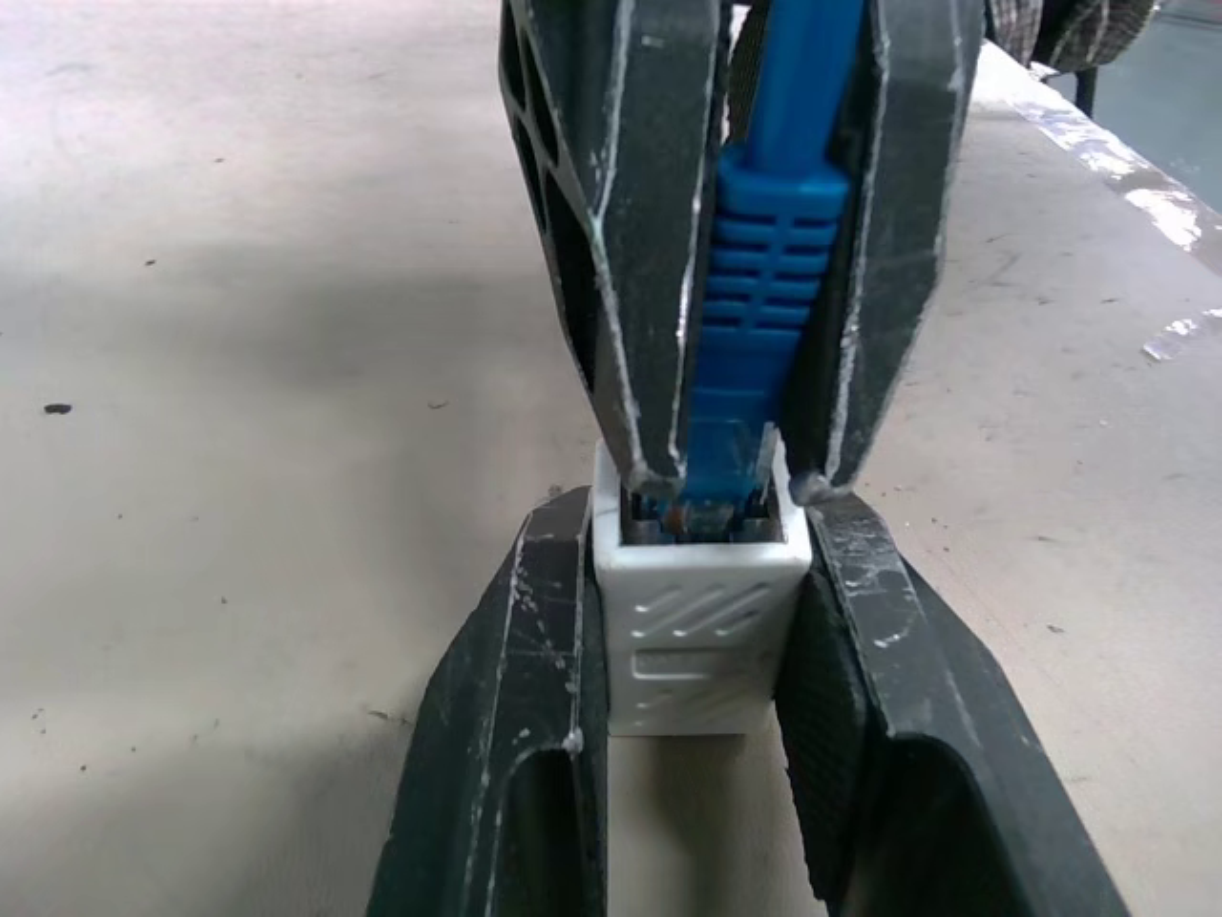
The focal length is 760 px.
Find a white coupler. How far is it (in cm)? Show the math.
Pixel: (699, 610)
Edge pixels: (602, 591), (798, 587)
Size in the image = √((798 − 602)² + (591 − 587)²) = 196 px
Real size ≈ 1.9 cm
Depth = focal length × real size / size in the image = 760 × 1.9 / 196 = 7.4 cm
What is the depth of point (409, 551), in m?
0.10
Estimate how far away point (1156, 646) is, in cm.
10.0
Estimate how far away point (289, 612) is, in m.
0.10
